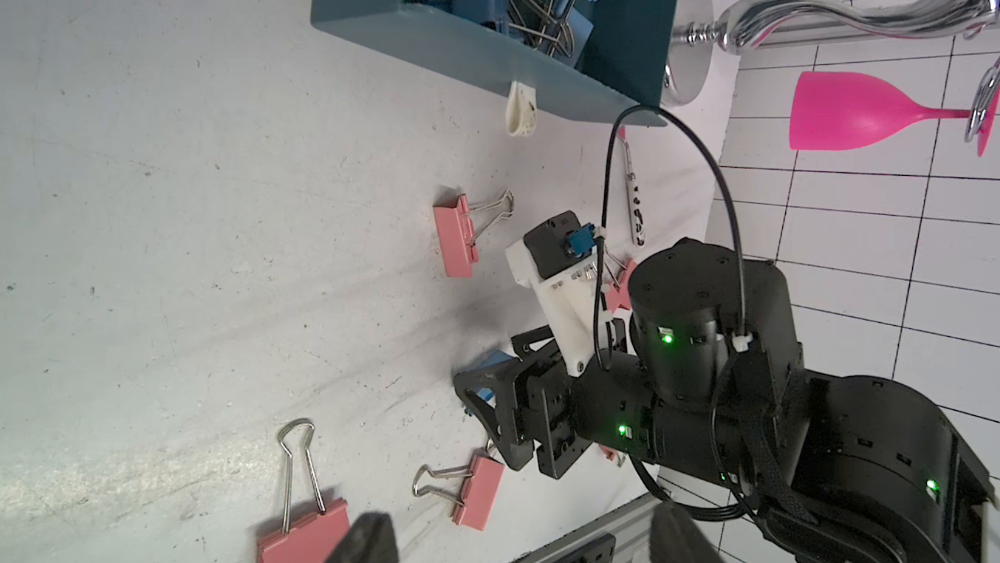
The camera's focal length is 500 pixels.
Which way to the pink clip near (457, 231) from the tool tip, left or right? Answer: Left.
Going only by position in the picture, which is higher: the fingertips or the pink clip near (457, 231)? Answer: The pink clip near (457, 231).
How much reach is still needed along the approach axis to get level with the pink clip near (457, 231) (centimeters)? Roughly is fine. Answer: 25 cm.
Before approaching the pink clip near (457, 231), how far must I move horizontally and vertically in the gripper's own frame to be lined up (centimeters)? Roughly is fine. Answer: Left 3 cm / down 6 cm.
